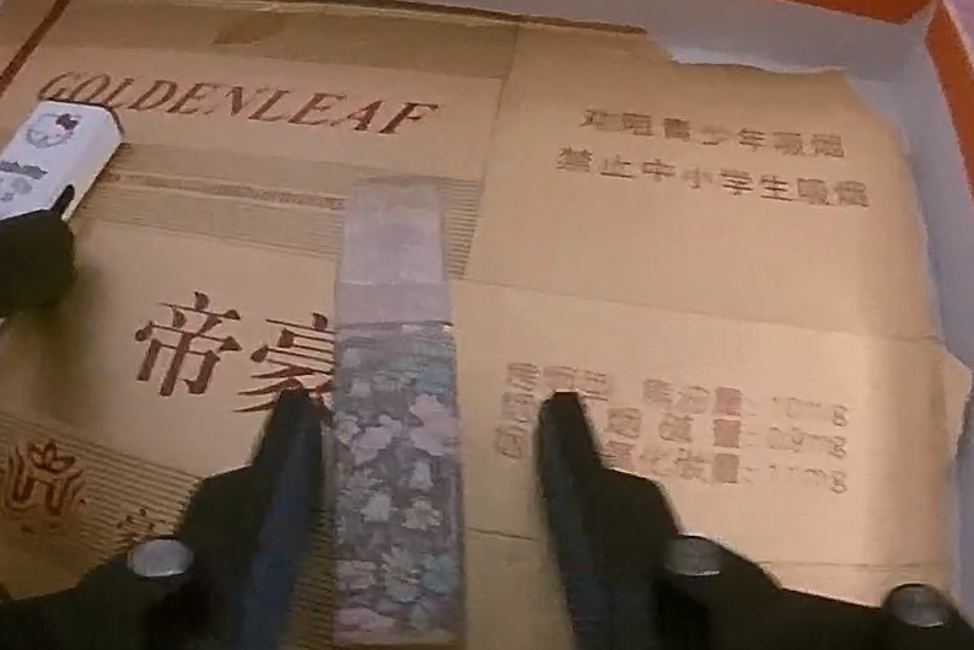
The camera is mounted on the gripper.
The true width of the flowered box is 2.0cm.
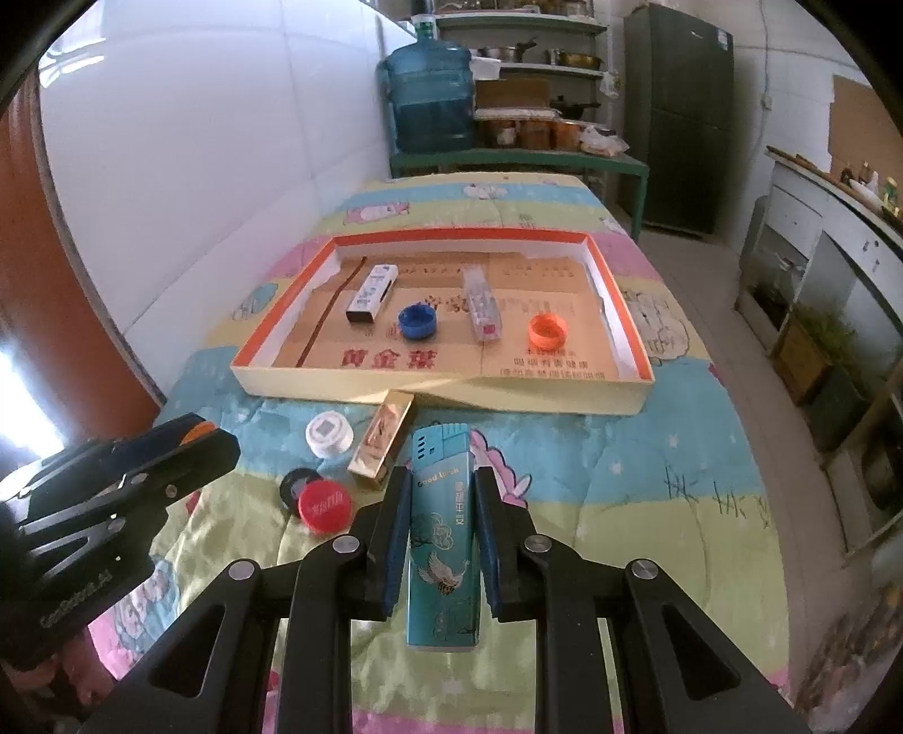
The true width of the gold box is 2.1cm.
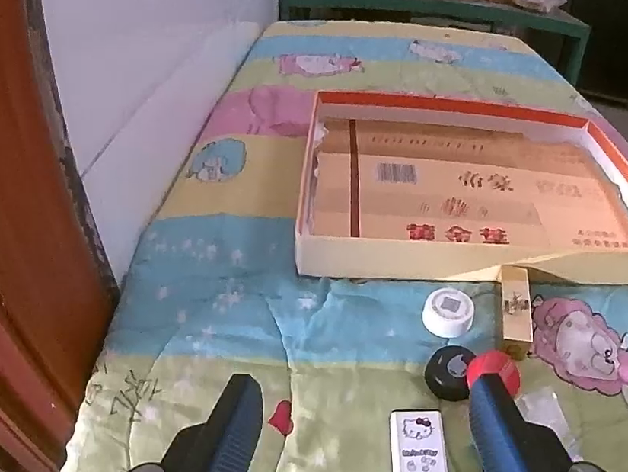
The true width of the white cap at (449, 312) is 3.0cm.
